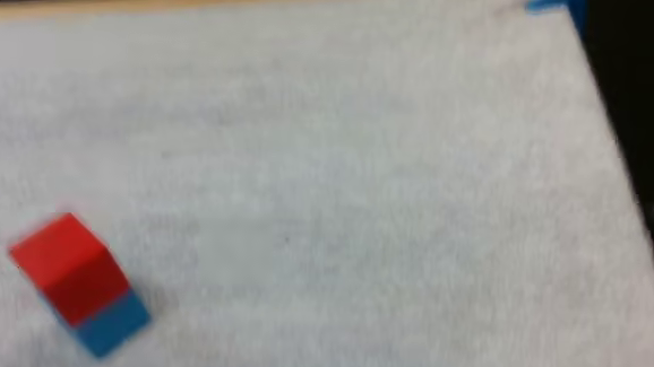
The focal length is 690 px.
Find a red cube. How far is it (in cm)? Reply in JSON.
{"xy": [67, 263], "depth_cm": 36.8}
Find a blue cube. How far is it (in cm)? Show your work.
Pixel: (111, 323)
Opposite edges: (80, 341), (139, 300)
Span in the image = sqrt((139 - 80)^2 + (341 - 300)^2) = 72 px
Physical span: about 4.0 cm
Distance = focal length * physical span / span in the image = 690 * 4.0 / 72 = 38.3 cm
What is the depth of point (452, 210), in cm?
47.8
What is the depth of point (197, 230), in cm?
49.1
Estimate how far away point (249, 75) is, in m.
0.626
